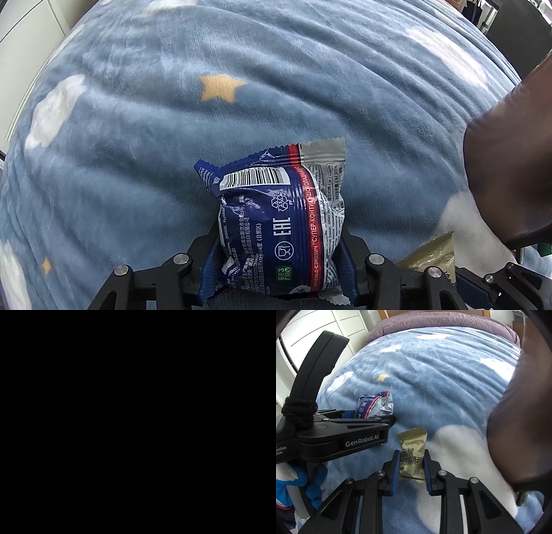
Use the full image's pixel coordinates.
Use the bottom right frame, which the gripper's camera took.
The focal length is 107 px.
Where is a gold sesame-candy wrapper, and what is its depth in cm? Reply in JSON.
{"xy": [412, 451], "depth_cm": 10.8}
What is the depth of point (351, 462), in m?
0.136
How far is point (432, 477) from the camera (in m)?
0.073
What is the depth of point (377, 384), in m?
0.214
